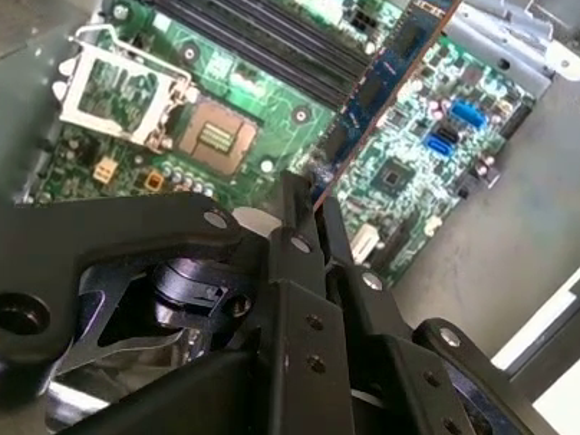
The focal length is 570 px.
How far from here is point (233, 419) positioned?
0.074 meters

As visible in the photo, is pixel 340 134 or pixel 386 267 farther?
pixel 386 267

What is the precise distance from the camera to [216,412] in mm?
74

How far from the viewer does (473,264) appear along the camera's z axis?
1.102 ft

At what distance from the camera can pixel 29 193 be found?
374mm

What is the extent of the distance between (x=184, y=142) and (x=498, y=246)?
196mm

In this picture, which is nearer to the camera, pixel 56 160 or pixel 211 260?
pixel 211 260

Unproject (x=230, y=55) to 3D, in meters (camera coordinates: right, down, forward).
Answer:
(-0.035, -0.094, 0.331)

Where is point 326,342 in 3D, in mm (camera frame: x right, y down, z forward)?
(6, 19, 88)

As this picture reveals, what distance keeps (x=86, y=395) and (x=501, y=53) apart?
11.67 inches

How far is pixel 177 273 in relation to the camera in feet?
0.341

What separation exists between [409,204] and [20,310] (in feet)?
1.068

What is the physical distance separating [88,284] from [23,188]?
323mm

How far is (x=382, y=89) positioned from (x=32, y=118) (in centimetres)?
22.9

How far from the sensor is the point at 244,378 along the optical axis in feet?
0.270

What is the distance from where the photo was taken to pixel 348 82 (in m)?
0.333

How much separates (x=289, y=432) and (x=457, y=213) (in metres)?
0.330

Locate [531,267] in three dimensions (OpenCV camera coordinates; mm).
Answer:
(123, 26, 290)

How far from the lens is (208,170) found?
0.361 m

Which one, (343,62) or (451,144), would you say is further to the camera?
(451,144)

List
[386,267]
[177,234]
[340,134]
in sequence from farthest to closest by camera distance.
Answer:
[386,267] → [340,134] → [177,234]

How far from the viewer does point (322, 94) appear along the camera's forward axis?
0.337 meters

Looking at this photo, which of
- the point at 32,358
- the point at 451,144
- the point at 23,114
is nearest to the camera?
the point at 32,358
